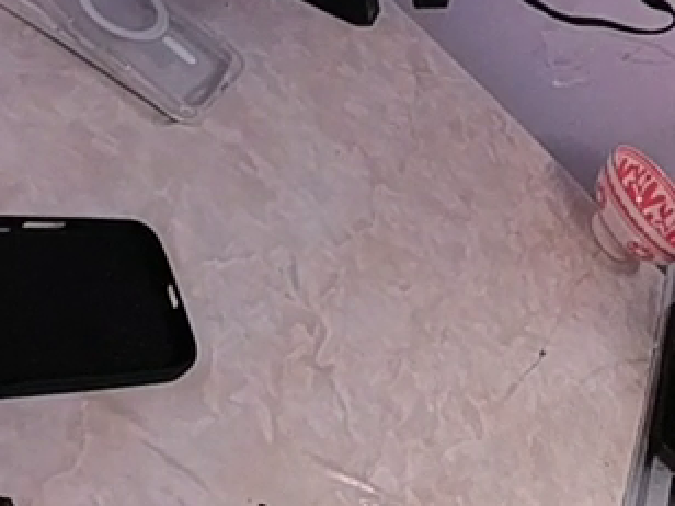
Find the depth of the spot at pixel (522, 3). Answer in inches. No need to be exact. About 28in.
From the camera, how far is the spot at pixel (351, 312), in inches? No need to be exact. Around 16in.
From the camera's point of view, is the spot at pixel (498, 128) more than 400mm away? yes
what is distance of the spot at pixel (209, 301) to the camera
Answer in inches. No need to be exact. About 14in from the camera.
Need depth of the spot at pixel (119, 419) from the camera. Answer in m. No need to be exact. 0.29m, roughly.
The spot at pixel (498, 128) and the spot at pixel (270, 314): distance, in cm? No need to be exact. That's roughly 35cm.
